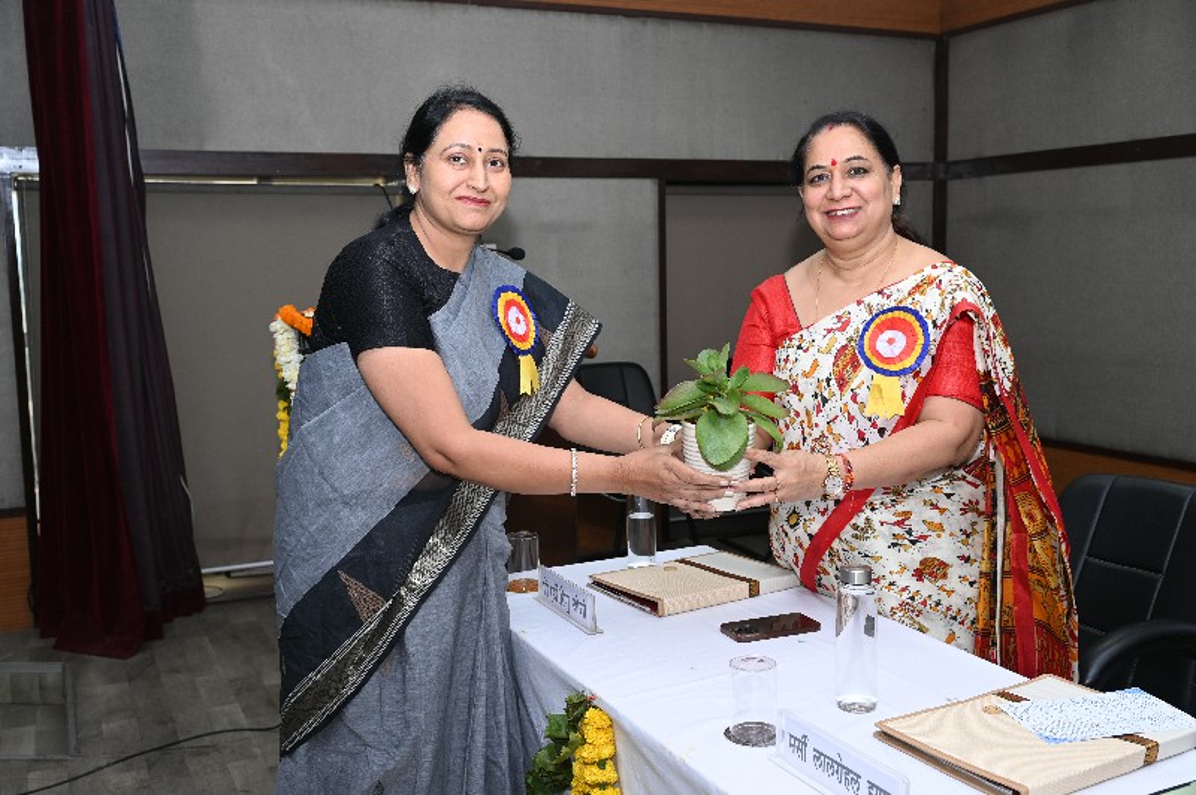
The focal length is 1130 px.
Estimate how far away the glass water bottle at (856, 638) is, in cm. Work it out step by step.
Edge pixels: (857, 563), (857, 714)
True span ≈ 20.1 cm
Span in the image = 714 − 563 = 151 px
Distance from the camera = focal length × true span ÷ span in the image = 1130 × 20.1 ÷ 151 = 150.4 cm
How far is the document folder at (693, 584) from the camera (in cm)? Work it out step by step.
Edge pixels: (590, 576), (797, 585)
True span ≈ 37.4 cm
Span in the image = √((797 − 590)² + (585 − 576)²) = 207 px
Distance from the camera = focal length × true span ÷ span in the image = 1130 × 37.4 ÷ 207 = 204.2 cm
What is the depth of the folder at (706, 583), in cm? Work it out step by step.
Edge pixels: (590, 576), (797, 584)
True span ≈ 37.4 cm
Span in the image = √((797 − 590)² + (584 − 576)²) = 207 px
Distance from the camera = focal length × true span ÷ span in the image = 1130 × 37.4 ÷ 207 = 204.2 cm
